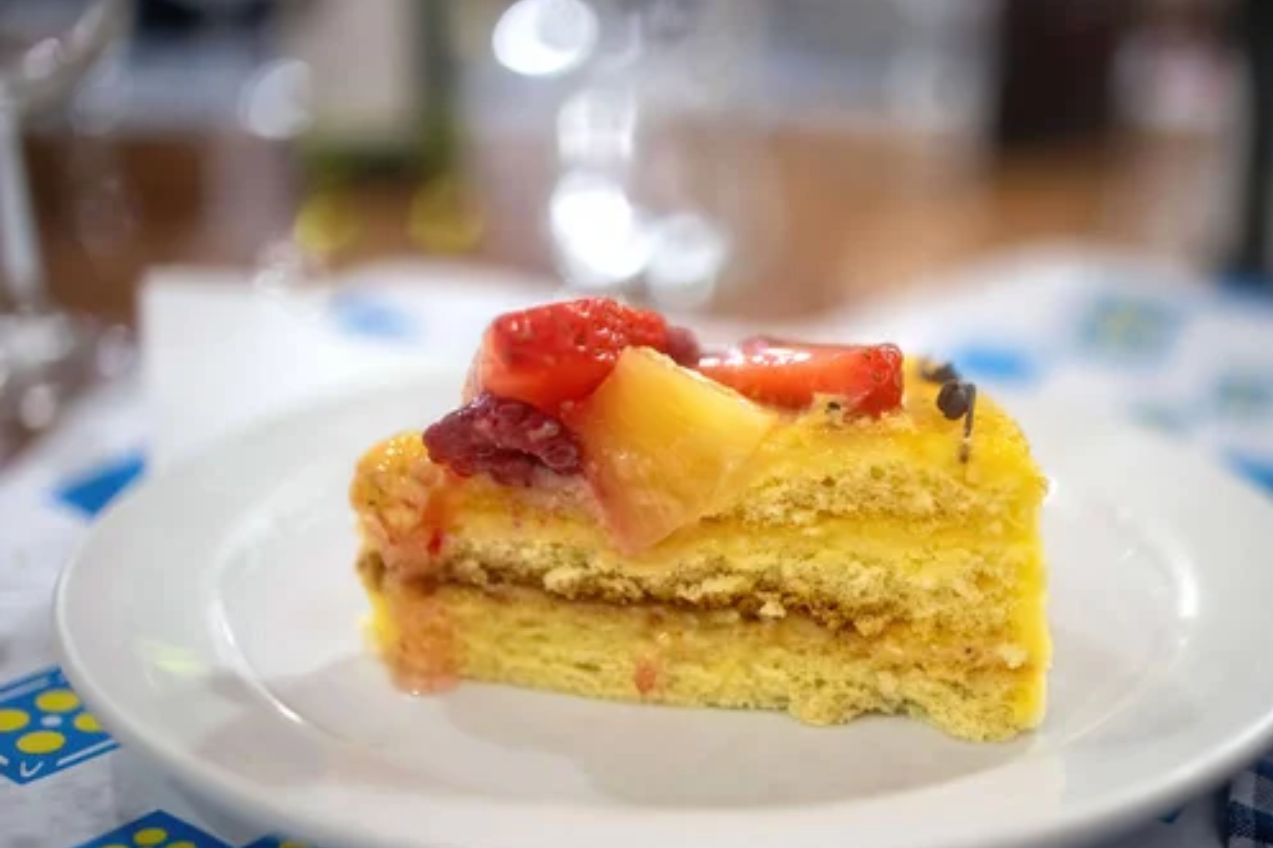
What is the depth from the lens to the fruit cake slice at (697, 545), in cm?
33.7
